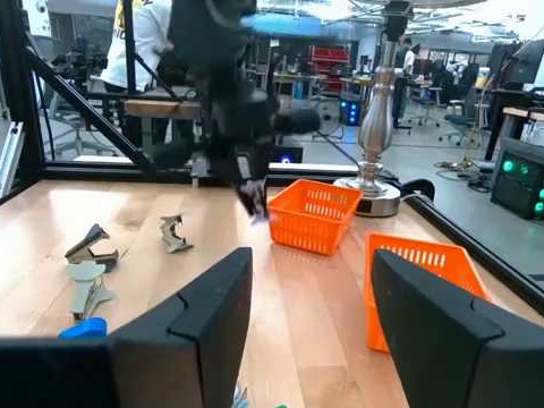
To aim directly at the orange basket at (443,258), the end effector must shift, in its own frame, down.
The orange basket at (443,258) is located 37.2 cm from the end effector's fingertips.
